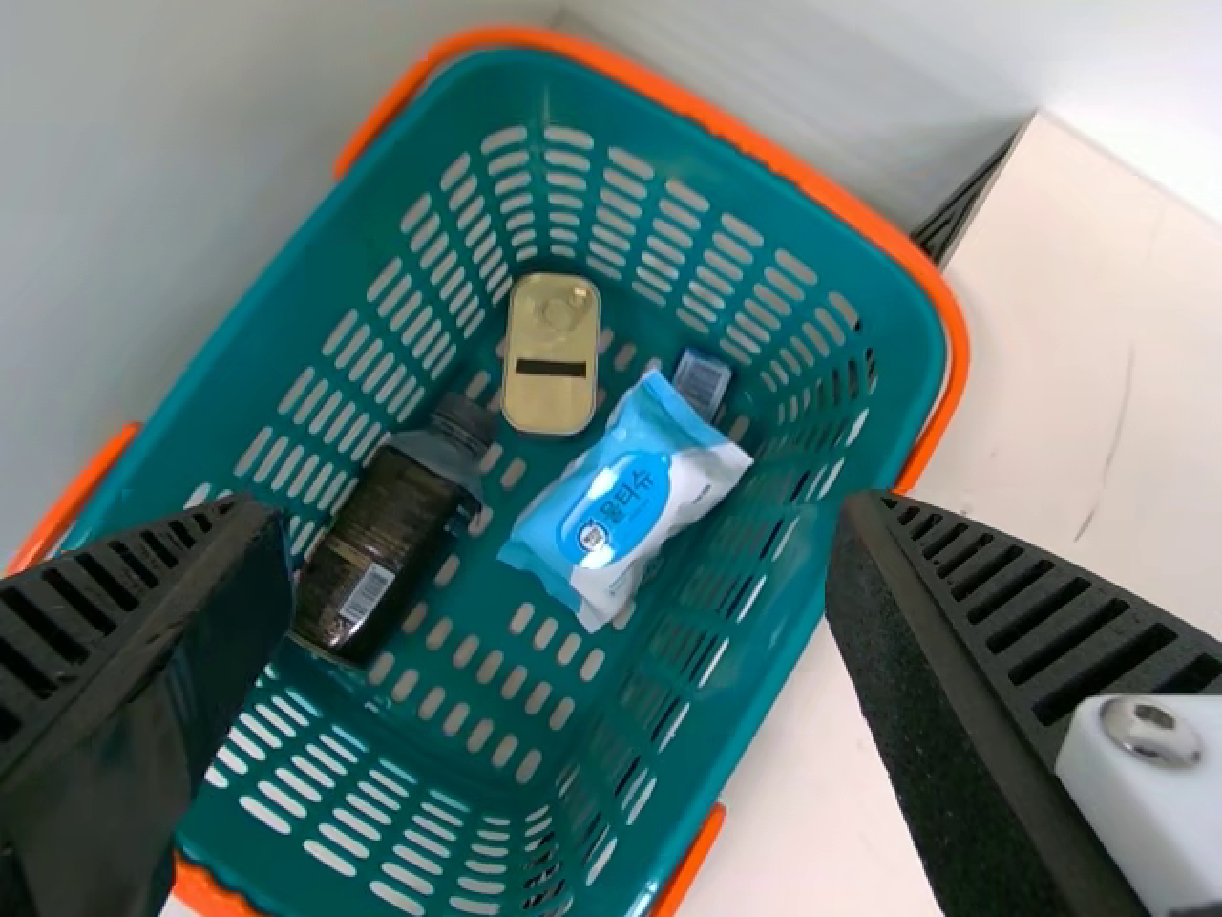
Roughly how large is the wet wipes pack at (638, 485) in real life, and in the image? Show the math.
Real size ~ 14.0 cm
Endpoints: (546, 588), (700, 418)
Size in the image = sqrt((700 - 546)**2 + (588 - 418)**2) = 229 px
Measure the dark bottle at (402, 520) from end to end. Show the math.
Real size ~ 16.2 cm
Endpoints: (320, 652), (475, 405)
Size in the image = sqrt((475 - 320)**2 + (652 - 405)**2) = 292 px
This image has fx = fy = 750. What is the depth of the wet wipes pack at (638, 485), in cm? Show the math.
Depth = focal length * real size / size in the image = 750 * 14.0 / 229 = 45.9 cm
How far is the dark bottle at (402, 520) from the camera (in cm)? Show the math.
Depth = focal length * real size / size in the image = 750 * 16.2 / 292 = 41.6 cm
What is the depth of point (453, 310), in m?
0.435
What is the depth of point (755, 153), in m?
0.336
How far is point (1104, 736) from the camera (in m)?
0.061
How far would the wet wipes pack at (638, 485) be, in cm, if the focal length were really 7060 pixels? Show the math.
Depth = focal length * real size / size in the image = 7060 * 14.0 / 229 = 431.6 cm
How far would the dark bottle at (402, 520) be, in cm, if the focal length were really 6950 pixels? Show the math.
Depth = focal length * real size / size in the image = 6950 * 16.2 / 292 = 385.6 cm
